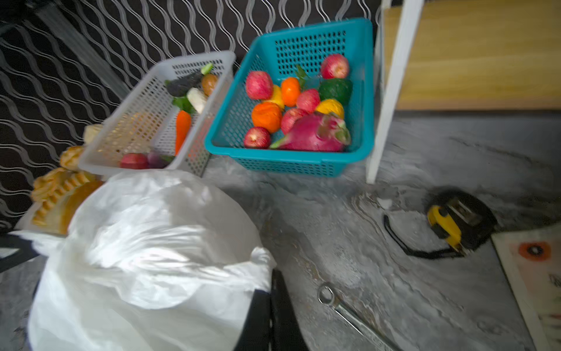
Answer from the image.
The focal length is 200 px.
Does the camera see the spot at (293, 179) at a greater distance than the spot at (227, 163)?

nope

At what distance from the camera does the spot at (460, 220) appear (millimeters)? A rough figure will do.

246

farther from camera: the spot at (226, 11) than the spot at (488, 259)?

yep

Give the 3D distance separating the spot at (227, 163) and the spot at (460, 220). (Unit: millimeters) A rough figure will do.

395

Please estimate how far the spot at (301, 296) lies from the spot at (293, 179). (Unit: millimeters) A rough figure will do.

179

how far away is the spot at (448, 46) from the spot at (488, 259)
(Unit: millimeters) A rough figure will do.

248

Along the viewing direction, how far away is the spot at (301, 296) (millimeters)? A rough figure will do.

275

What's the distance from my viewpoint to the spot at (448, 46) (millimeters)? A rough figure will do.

222

